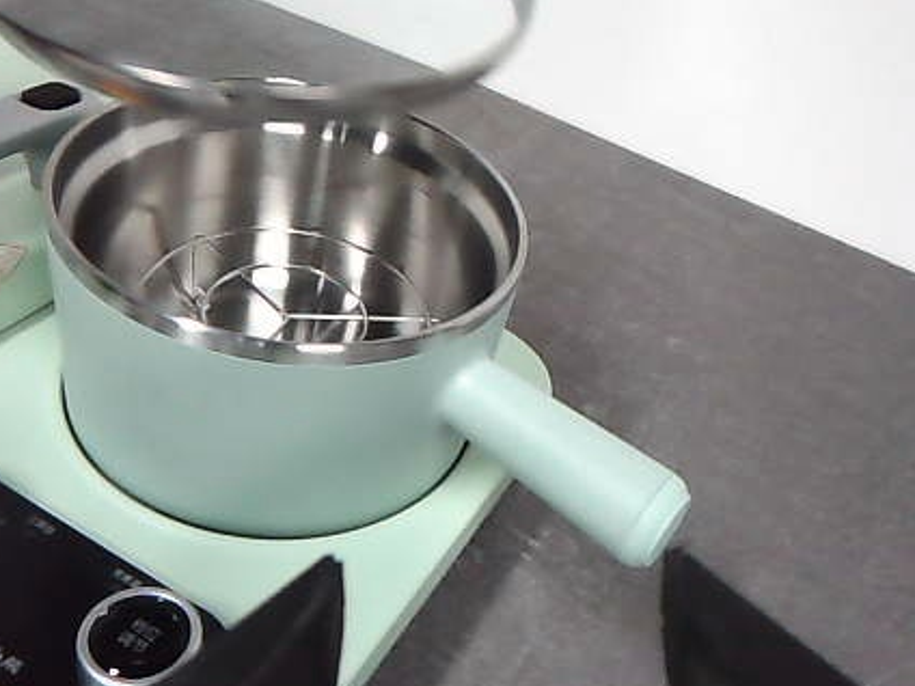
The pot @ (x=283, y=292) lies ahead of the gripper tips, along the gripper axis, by 25 cm.
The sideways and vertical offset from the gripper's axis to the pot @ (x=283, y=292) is 8 cm left and 4 cm down.
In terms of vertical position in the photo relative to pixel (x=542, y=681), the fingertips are further up.
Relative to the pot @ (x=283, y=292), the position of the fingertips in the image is lower.
